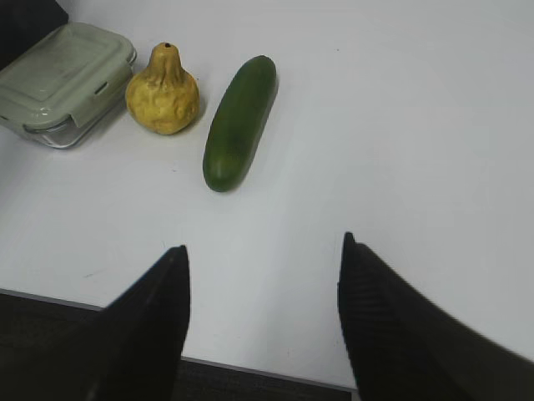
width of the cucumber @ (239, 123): 5.3 centimetres
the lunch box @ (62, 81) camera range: 39.9 centimetres
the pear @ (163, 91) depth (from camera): 39.7 centimetres
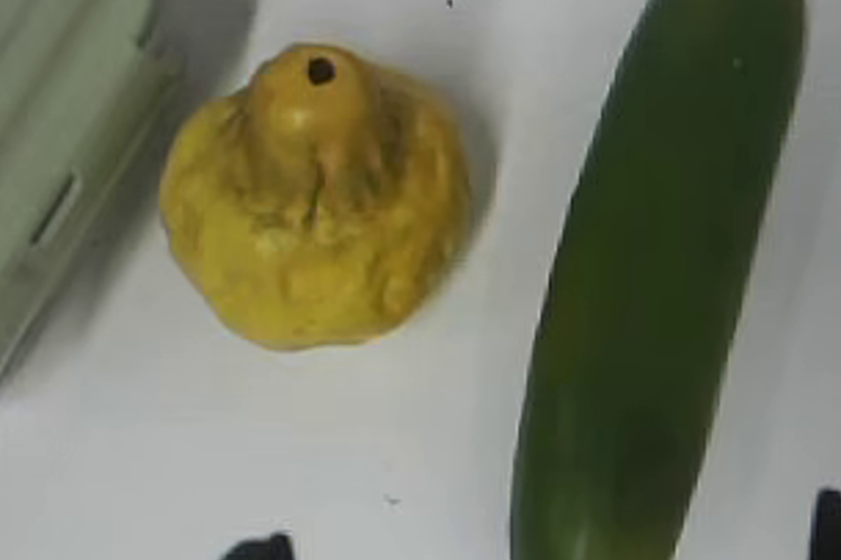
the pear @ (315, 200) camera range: 29.0 centimetres
